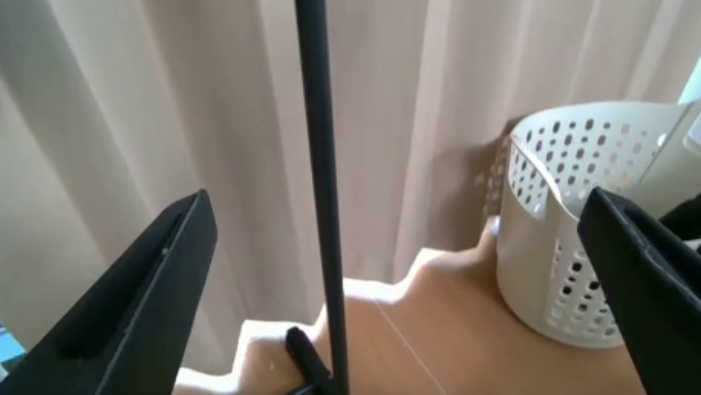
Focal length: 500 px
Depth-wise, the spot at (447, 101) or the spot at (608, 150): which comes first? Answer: The spot at (447, 101).
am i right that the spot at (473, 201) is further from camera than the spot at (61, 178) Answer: Yes.
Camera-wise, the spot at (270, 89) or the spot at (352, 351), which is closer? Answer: The spot at (270, 89).
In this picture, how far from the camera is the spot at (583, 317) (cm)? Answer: 84.7 centimeters.
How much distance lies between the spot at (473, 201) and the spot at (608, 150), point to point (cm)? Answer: 30.4 centimeters.
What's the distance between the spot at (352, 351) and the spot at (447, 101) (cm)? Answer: 49.3 centimeters.
